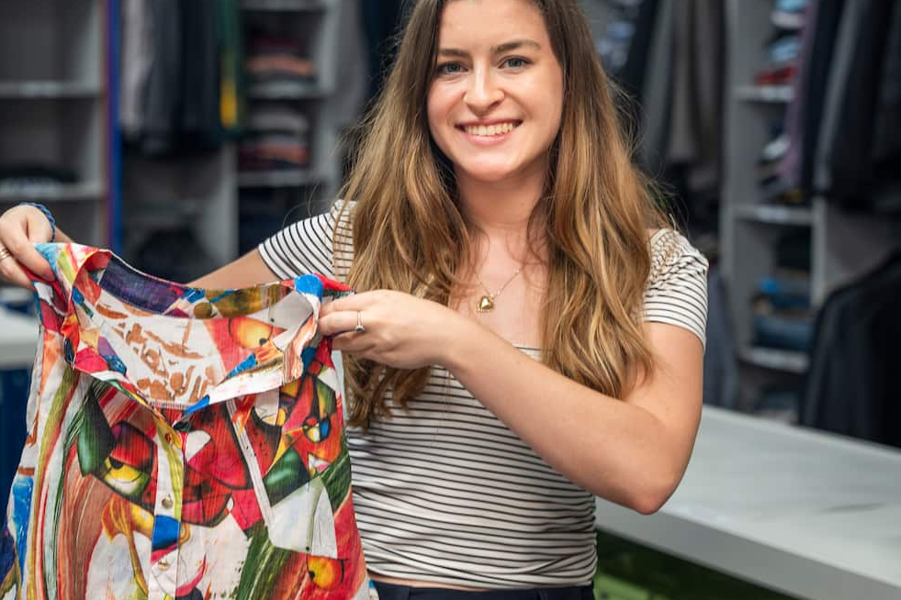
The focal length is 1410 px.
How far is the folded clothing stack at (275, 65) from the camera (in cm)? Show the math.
Edge pixels: (243, 65), (315, 65)
Actual size ≈ 30.9 cm
Size in the image = 315 − 243 = 72 px
Distance = focal length × actual size ÷ size in the image = 1410 × 30.9 ÷ 72 = 605.1 cm
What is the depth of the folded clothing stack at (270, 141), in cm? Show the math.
Edge pixels: (239, 142), (310, 142)
Actual size ≈ 30.7 cm
Size in the image = 310 − 239 = 71 px
Distance = focal length × actual size ÷ size in the image = 1410 × 30.7 ÷ 71 = 609.7 cm
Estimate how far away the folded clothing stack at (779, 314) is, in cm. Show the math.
Edge pixels: (782, 275), (782, 351)
Actual size ≈ 25.3 cm
Size in the image = 351 − 275 = 76 px
Distance = focal length × actual size ÷ size in the image = 1410 × 25.3 ÷ 76 = 469.4 cm
